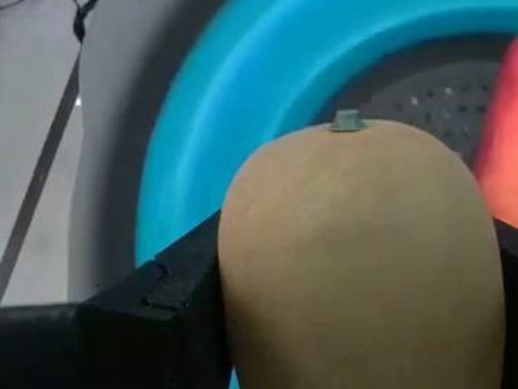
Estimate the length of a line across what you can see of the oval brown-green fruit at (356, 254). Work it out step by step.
Actual size: about 4.6 cm
Edge pixels: (219, 254), (497, 254)
Size in pixels = 497 - 219 = 278 px
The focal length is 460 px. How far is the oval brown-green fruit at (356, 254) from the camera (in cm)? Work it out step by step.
Depth = focal length * actual size / size in pixels = 460 * 4.6 / 278 = 7.6 cm
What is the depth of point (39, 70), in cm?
170.9
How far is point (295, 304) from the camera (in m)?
0.070
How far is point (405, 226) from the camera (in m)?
0.071
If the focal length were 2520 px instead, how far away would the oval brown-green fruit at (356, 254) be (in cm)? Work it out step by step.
Depth = focal length * actual size / size in pixels = 2520 * 4.6 / 278 = 41.7 cm
